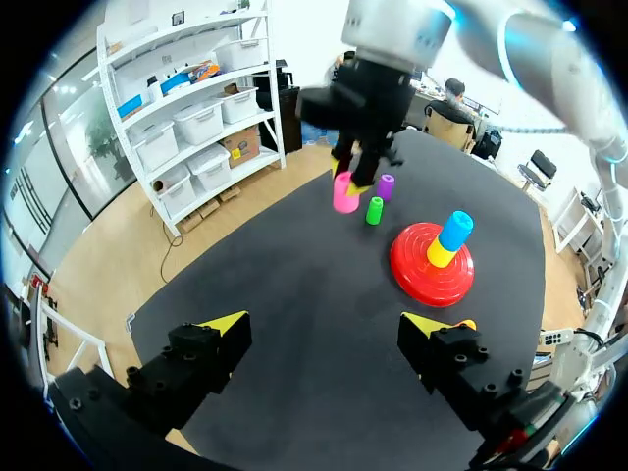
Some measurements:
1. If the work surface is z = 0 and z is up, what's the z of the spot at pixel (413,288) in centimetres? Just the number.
1.8
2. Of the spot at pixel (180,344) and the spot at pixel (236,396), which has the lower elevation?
spot at pixel (236,396)
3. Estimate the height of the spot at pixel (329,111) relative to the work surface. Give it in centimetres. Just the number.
25.0
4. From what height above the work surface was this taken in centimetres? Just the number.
30.6
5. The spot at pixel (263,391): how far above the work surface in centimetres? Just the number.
0.0
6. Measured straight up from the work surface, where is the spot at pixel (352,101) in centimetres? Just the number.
25.7
